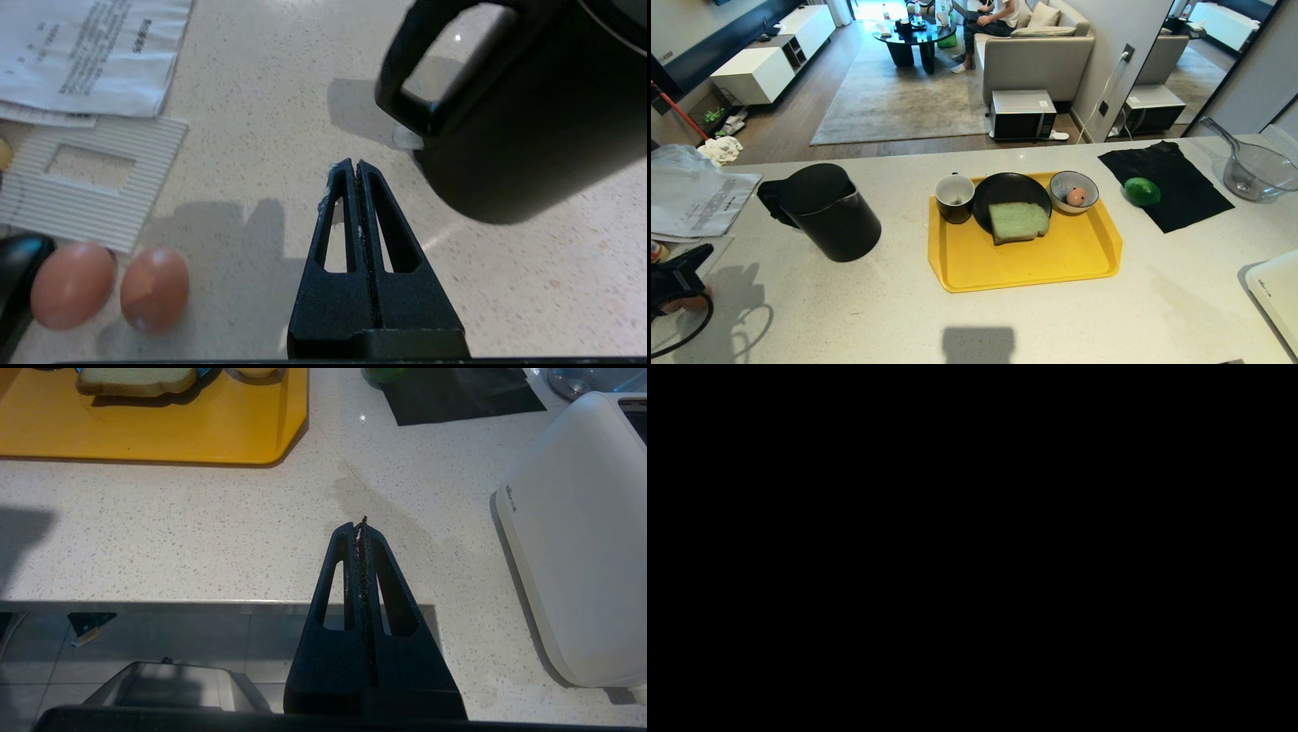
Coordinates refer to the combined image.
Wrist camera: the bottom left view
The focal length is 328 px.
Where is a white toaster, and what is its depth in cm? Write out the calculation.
Location: (581, 545)
Endpoints: (570, 404), (570, 682)
Span in the image = 682 − 404 = 278 px
Actual span ≈ 24.6 cm
Distance = focal length × actual span ÷ span in the image = 328 × 24.6 ÷ 278 = 29.0 cm
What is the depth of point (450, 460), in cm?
43.8
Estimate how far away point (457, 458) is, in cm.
44.1
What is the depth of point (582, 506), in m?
0.267
